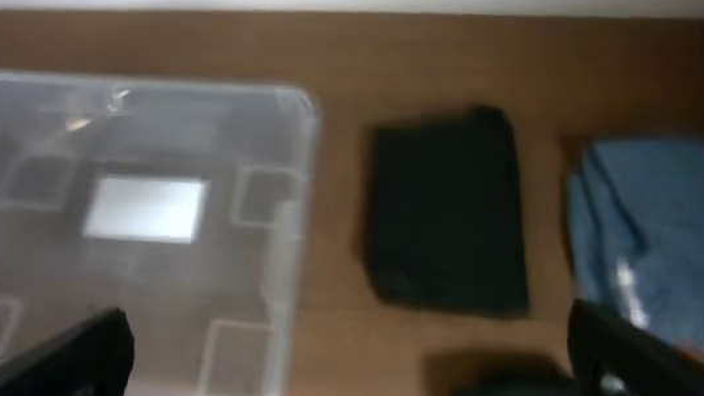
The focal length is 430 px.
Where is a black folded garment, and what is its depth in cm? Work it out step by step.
Pixel: (448, 208)
Opposite edges: (433, 115), (448, 311)
Apparent size = √((448 − 433)² + (311 − 115)²) = 197 px
Real size ≈ 20.9 cm
Depth = focal length × real size ÷ apparent size = 430 × 20.9 ÷ 197 = 45.6 cm
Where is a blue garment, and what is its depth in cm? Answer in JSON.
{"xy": [651, 229], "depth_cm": 40.8}
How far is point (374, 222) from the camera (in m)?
0.433
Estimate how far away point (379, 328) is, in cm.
41.5
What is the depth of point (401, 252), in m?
0.414
